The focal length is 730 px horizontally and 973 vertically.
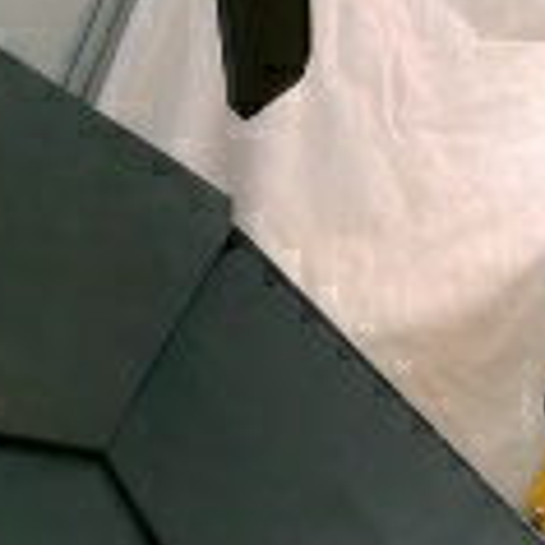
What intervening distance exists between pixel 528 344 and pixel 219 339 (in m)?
0.260

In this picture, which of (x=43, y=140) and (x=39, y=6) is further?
(x=39, y=6)

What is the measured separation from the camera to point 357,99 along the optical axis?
2.527ft

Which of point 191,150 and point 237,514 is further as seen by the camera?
point 191,150

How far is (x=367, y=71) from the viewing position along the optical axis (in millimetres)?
773

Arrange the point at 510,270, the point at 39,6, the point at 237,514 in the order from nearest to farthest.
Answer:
the point at 237,514 < the point at 510,270 < the point at 39,6

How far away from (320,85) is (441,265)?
0.232m

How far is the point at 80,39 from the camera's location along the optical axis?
105.7 centimetres

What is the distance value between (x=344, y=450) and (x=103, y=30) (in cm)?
66.8

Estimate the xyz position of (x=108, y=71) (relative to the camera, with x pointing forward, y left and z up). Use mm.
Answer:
(1049, 221, 204)

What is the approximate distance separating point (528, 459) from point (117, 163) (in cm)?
38.0

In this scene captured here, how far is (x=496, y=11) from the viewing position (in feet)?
2.336

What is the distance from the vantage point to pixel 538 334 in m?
0.584

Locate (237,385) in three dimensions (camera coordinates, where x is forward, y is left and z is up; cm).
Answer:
(58.3, 2.7, -6.9)

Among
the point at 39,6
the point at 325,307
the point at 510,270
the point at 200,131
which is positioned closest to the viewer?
the point at 510,270

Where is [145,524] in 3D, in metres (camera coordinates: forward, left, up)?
(0.519, 0.090, -0.135)

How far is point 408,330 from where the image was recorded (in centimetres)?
65.0

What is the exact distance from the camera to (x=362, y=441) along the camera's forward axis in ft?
1.768

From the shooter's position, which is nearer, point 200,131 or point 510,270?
point 510,270

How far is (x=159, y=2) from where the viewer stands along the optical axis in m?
1.022

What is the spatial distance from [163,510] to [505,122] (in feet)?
1.311

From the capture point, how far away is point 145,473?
543 mm

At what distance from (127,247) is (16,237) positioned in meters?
0.098
